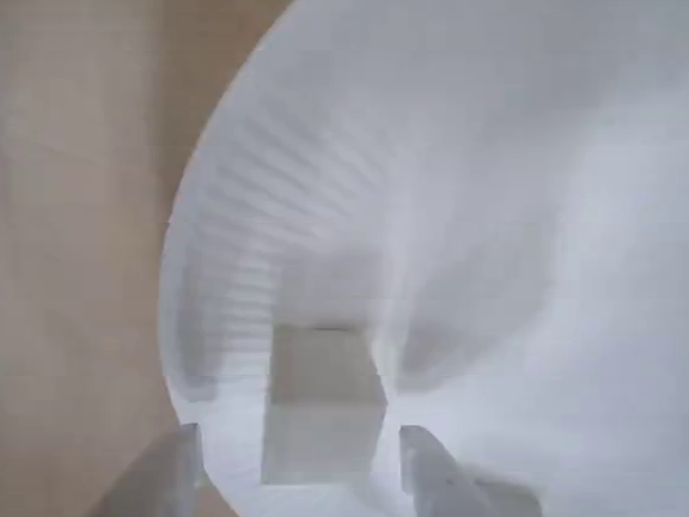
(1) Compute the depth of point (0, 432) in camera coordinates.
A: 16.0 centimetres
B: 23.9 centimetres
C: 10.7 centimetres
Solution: C
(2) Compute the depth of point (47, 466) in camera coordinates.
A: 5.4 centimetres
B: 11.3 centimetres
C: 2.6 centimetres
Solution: B
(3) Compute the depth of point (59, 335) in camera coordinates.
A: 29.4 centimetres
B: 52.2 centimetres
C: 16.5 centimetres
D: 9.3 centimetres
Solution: D
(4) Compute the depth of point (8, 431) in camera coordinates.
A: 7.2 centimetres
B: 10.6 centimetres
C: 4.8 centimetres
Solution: B
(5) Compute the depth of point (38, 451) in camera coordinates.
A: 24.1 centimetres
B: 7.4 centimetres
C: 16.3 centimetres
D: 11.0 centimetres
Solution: D
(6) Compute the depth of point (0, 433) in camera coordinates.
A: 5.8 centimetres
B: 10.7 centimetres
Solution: B
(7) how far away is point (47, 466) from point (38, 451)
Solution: 0.6 centimetres.
